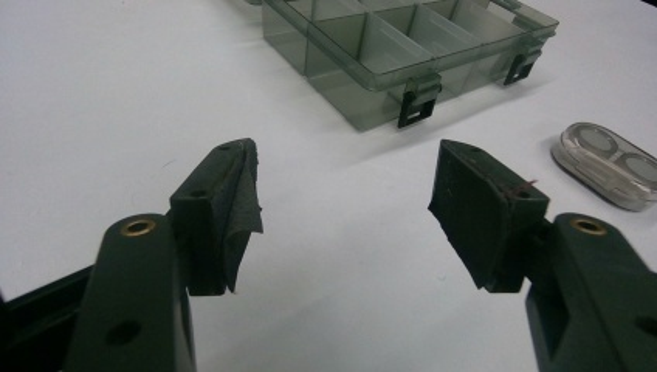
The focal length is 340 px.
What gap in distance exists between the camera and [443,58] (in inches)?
7.84

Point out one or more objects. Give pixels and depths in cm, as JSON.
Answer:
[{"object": "box", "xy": [403, 47], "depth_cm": 21.1}, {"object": "oval case", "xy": [612, 165], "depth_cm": 19.6}]

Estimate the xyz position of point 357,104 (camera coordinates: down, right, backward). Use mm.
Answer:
(-48, 16, -197)

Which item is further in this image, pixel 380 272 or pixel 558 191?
pixel 558 191

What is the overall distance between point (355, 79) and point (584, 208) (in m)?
0.153

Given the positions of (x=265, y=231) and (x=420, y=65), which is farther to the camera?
(x=420, y=65)

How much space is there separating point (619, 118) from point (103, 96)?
37.1cm

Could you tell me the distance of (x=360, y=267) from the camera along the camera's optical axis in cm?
15.0

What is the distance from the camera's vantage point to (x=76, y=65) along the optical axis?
0.211 meters

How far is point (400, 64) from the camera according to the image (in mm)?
218

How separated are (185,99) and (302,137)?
0.076 metres

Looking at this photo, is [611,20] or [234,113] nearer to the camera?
[234,113]

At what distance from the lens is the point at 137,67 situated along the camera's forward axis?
0.218m

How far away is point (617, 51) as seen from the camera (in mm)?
355

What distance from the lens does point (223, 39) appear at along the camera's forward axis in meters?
0.255

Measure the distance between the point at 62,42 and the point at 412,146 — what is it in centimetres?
24.2

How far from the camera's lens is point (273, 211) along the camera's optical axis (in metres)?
0.162

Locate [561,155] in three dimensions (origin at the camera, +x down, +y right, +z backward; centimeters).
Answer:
(-2.0, 14.8, -21.3)
